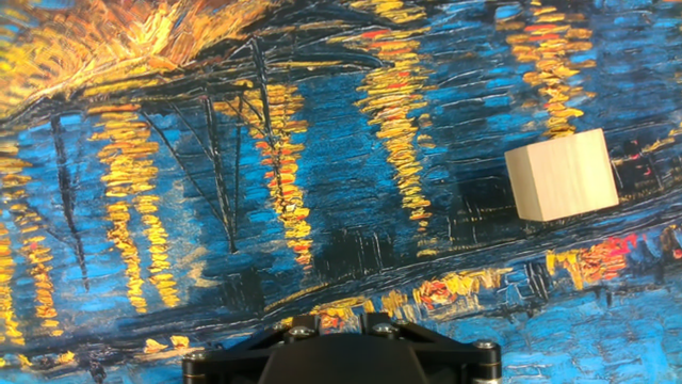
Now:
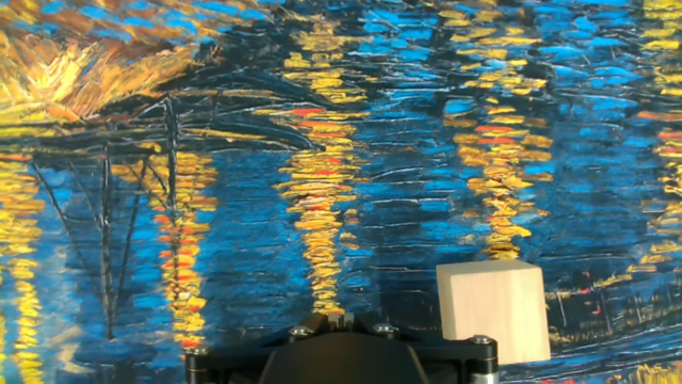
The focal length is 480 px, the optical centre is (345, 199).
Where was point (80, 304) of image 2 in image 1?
[201, 227]
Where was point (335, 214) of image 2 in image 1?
[410, 121]
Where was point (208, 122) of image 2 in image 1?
[290, 55]
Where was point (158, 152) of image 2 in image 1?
[250, 87]
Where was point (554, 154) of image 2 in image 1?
[594, 43]
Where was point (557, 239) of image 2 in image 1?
[606, 115]
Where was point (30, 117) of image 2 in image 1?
[134, 71]
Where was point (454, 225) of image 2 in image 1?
[516, 116]
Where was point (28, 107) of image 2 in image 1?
[131, 62]
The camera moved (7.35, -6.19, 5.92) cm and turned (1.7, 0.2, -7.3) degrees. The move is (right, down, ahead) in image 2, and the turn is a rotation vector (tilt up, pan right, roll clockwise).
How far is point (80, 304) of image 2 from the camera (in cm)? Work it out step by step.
Same point in image 1: (201, 227)
Lens distortion: small
With the camera's turn undone = (201, 227) rotated by (-1.7, -0.2, 7.3) degrees = (196, 223)
Parallax in x = 196 - 80 = 116 px
Pixels from centre = 196 - 345 = -149 px
Depth = (focal length * move right - pixels from centre * move ahead) / parallax = (480 * 7.35 - (-149) * 5.92) / 116 = (3528 - (-882.08)) / 116 = 4410.08 / 116 = 38.0 cm
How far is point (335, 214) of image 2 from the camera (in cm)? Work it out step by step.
Same point in image 1: (410, 121)
Lens distortion: small
With the camera's turn undone = (410, 121) rotated by (-1.7, -0.2, 7.3) degrees = (416, 144)
Parallax in x = 416 - 335 = 81 px
Pixels from centre = 416 - 345 = 71 px
Depth = (focal length * move right - pixels from centre * move ahead) / parallax = (480 * 7.35 - 71 * 5.92) / 81 = (3528 - 420.32) / 81 = 3107.68 / 81 = 38.4 cm
